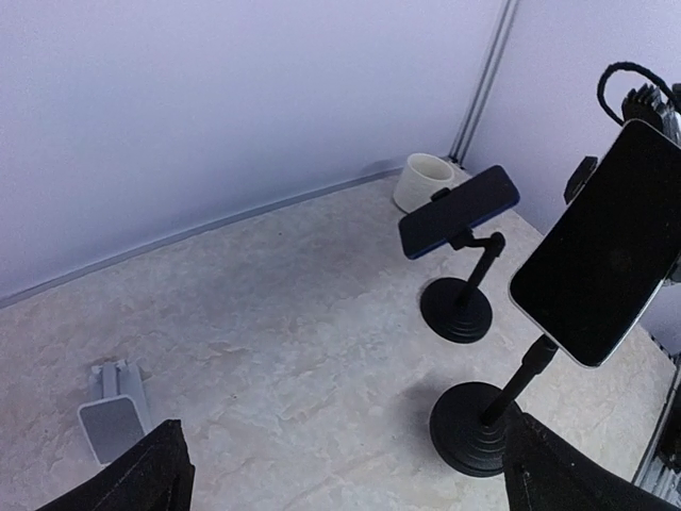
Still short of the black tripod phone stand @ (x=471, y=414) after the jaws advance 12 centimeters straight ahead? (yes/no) yes
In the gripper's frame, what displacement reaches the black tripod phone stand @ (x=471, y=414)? 13.6 centimeters to the right, 21.7 centimeters down, 18.2 centimeters forward
